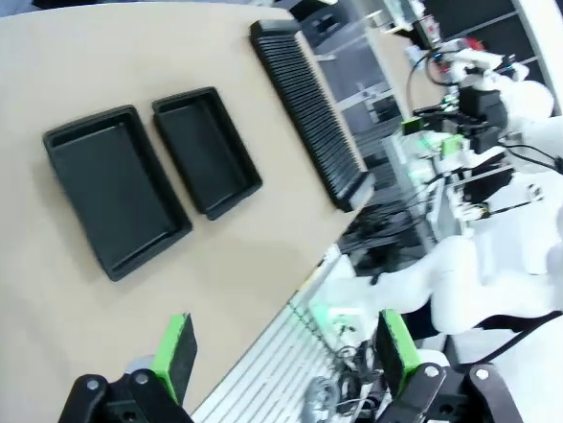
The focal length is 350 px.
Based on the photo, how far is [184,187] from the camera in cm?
49.2

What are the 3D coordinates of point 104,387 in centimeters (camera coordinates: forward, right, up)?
(9.1, -5.7, -5.6)

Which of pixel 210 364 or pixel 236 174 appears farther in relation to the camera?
pixel 236 174

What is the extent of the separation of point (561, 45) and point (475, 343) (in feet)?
14.272

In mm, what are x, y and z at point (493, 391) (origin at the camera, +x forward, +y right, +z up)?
(79, 63, -53)

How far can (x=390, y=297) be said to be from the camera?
81.2 centimetres

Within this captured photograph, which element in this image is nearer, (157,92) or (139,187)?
(139,187)

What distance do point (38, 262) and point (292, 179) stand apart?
50.1 centimetres

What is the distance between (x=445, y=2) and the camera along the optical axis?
4192mm

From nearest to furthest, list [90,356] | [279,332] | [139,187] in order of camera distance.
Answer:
[90,356] < [139,187] < [279,332]

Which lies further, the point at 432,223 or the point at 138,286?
the point at 432,223

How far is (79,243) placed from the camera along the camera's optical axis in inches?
13.93

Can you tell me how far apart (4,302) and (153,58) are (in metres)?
0.419

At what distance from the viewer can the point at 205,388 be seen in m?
0.430

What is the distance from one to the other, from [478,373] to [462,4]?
5744mm

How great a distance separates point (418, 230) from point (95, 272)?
5.597 ft

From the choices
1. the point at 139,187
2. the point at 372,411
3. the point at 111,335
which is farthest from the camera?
the point at 372,411

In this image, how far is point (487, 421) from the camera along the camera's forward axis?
72 millimetres

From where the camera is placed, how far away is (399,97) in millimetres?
1553

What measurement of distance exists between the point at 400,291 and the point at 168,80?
687 millimetres

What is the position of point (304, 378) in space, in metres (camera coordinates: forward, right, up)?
(0.782, 0.054, -0.409)

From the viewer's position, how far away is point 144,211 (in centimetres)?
43.2

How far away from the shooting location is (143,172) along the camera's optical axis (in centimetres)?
44.0
